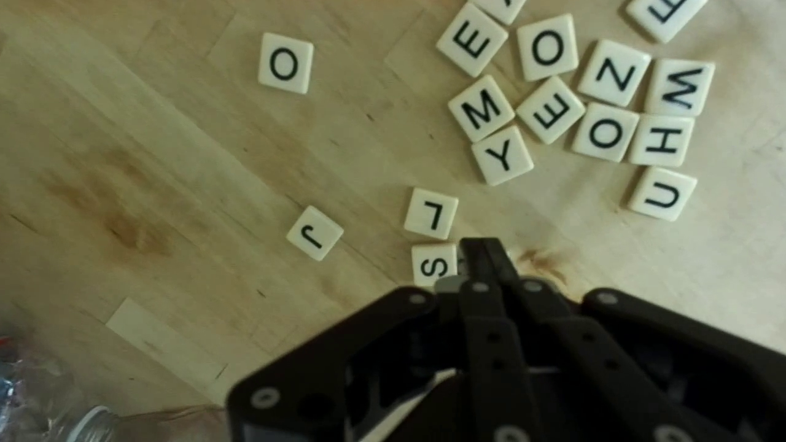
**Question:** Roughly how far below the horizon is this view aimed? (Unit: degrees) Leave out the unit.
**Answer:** 68

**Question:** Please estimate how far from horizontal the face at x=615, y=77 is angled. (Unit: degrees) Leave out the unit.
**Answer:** 1

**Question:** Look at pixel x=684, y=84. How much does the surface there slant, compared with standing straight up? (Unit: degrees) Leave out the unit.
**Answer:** 89

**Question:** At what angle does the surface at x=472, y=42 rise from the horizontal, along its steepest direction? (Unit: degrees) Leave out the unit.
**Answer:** 2

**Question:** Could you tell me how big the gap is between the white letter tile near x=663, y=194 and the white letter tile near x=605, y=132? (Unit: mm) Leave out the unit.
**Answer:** 11

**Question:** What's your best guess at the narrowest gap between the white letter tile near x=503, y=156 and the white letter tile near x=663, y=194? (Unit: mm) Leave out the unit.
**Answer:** 40

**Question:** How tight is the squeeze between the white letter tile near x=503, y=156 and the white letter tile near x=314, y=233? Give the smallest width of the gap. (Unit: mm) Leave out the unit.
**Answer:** 63

